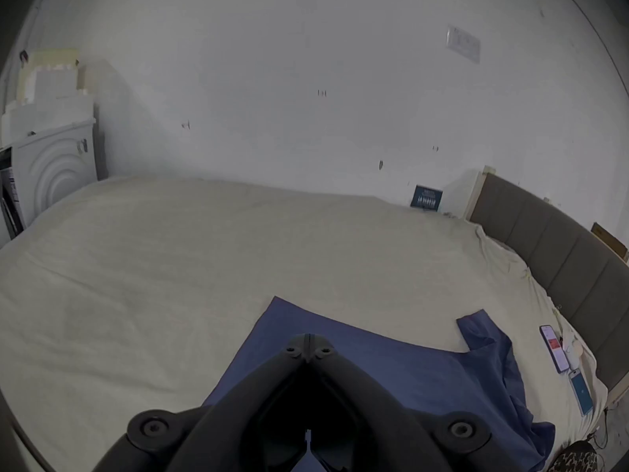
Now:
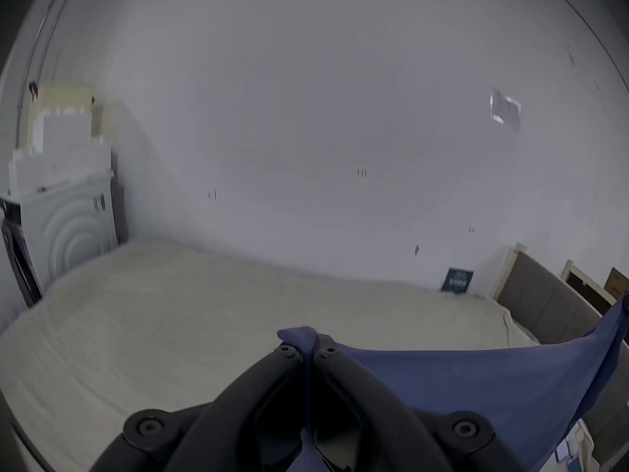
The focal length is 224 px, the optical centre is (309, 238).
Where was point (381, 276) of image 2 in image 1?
[348, 192]
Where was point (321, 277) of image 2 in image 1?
[288, 190]
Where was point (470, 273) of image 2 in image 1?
[439, 193]
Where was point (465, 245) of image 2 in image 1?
[430, 163]
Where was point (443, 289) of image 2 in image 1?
[412, 206]
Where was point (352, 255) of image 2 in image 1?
[317, 170]
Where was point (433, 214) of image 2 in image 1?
[394, 130]
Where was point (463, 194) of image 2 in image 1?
[423, 113]
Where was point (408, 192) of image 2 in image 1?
[367, 109]
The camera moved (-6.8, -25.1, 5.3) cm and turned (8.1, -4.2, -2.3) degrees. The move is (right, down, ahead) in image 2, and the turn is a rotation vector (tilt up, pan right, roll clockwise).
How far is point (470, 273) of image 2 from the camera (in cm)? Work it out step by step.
In image 1: (439, 193)
Lens distortion: too large to triangulate
Depth ≈ 99.1 cm
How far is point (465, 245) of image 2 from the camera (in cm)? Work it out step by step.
In image 1: (430, 163)
Lens distortion: too large to triangulate
Depth ≈ 94.0 cm
